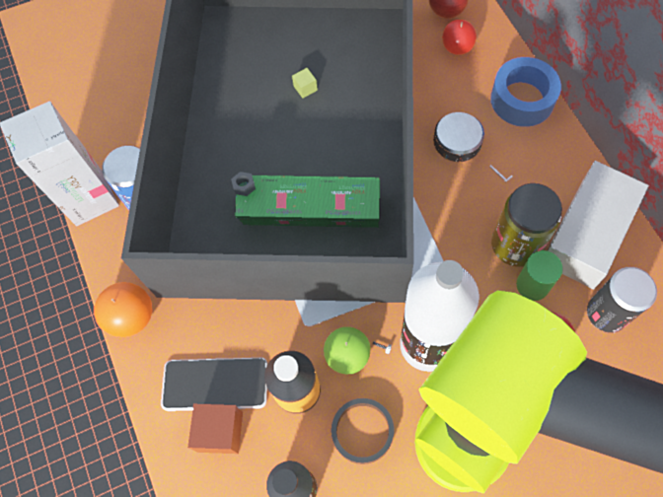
1. What's the z-distance of the phone seen at (214, 383) from the camera? (in inches) Reply in plain English.
41 in or so.
2. Is the can seen at (622, 300) further away from the camera than the surface at (475, 142)?
No.
3. Distance to the surface at (74, 281) exceeds distance to the box seen at (58, 163) by how much? (in inches) Reply in plain English.
Just about 45 in.
4. I'd like to know how much farther the surface at (571, 187) is than the cube seen at (215, 429) from where the camera is. (in inches) Reply in plain English.
by 7 in
5. Given the surface at (398, 214) and the surface at (542, 332), return the one farther from the camera. Reply in plain English.
The surface at (398, 214) is farther.
